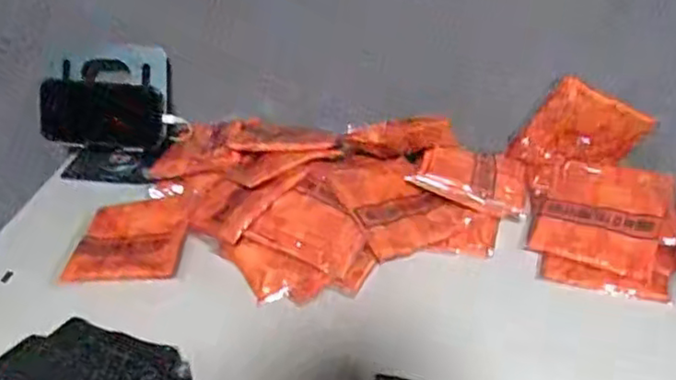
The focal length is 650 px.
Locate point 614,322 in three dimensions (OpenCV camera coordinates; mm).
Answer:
(271, 130, 636)

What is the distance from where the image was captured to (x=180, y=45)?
80.9cm

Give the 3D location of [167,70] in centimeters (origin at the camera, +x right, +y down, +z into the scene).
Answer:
(-21.1, -14.8, 80.4)

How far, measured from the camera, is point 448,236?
28.08 inches

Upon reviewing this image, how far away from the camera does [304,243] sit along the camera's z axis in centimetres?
67.2

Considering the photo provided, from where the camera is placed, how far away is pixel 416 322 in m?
0.66

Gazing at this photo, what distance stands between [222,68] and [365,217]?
0.981ft

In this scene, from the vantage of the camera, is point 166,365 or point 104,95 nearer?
point 166,365

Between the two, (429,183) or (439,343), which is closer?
(439,343)

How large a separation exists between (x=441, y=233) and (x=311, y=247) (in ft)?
0.48

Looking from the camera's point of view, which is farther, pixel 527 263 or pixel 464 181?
pixel 464 181

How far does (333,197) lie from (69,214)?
31.9 cm

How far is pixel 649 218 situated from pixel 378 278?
288 mm

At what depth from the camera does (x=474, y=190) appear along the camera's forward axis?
0.76 meters

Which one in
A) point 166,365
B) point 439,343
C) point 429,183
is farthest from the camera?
point 429,183

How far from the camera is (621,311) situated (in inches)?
25.13

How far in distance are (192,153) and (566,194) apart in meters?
0.46

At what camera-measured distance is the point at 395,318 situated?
0.66 m

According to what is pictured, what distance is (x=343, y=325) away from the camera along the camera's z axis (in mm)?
653

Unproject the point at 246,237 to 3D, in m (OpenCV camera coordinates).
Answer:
(-0.094, 0.049, 0.672)

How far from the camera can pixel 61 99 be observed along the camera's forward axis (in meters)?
0.81

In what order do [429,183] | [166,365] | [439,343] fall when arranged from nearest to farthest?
1. [166,365]
2. [439,343]
3. [429,183]

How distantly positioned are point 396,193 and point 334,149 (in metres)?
0.09
